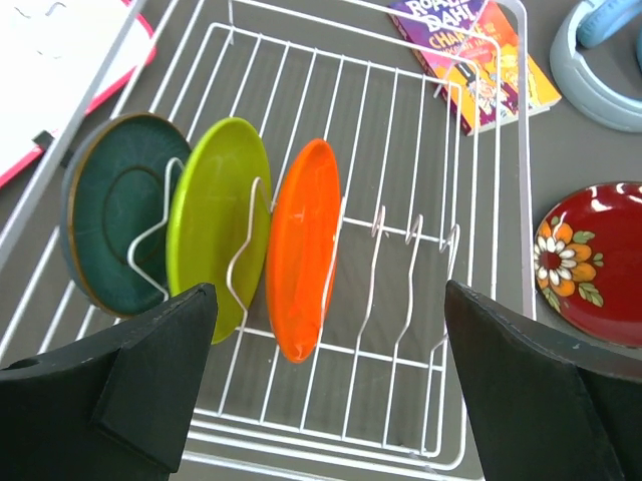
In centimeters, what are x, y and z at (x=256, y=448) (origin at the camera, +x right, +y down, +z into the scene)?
(-4.9, 14.6, 27.3)

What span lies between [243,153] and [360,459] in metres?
0.24

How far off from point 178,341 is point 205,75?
1.184ft

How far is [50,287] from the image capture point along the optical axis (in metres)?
0.31

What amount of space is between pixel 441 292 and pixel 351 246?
0.09 meters

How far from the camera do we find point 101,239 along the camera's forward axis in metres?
0.23

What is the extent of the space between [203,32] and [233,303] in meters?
0.31

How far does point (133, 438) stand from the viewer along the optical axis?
89 millimetres

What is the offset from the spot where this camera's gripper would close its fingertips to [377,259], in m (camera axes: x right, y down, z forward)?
(0.046, -0.003, 0.212)

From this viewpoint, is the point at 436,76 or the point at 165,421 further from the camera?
the point at 436,76

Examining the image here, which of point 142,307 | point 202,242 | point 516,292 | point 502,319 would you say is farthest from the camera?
point 516,292

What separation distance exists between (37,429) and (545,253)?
41.5 cm

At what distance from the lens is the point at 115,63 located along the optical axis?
1.177 ft

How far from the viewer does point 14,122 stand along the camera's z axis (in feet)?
1.03

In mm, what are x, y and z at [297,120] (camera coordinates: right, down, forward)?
(-29, -123, 399)

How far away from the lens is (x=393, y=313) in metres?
0.34

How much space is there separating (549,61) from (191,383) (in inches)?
22.32

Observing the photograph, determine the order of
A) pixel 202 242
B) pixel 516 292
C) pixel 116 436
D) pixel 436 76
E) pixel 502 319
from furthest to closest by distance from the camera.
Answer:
pixel 436 76 > pixel 516 292 > pixel 202 242 > pixel 502 319 > pixel 116 436

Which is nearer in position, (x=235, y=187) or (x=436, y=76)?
(x=235, y=187)

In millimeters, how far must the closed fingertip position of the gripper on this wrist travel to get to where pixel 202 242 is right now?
111

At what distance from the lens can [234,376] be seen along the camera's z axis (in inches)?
12.02

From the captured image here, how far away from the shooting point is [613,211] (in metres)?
0.38

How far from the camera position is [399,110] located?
429mm

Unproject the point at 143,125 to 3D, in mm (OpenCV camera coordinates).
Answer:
(-117, -74, 251)

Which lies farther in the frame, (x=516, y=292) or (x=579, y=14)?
(x=579, y=14)

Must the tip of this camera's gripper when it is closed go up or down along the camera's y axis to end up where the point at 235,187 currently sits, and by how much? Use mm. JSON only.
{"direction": "up", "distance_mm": 55}

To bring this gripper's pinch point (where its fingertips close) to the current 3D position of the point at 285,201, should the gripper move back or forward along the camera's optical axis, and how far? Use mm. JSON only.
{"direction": "forward", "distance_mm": 59}
